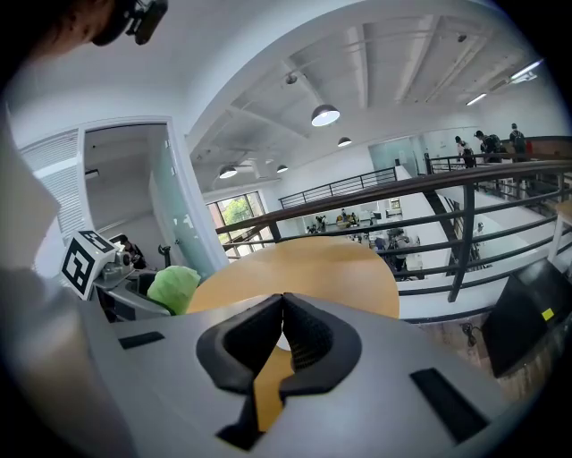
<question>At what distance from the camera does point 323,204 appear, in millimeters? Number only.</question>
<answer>835</answer>
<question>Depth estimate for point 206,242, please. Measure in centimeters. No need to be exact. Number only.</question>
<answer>129</answer>
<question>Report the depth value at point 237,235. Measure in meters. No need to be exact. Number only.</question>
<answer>5.42</answer>
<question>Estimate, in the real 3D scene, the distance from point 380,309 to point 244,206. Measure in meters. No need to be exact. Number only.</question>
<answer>6.35</answer>
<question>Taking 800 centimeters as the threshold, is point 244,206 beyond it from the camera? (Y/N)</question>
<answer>N</answer>
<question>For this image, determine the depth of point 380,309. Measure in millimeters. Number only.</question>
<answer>277</answer>
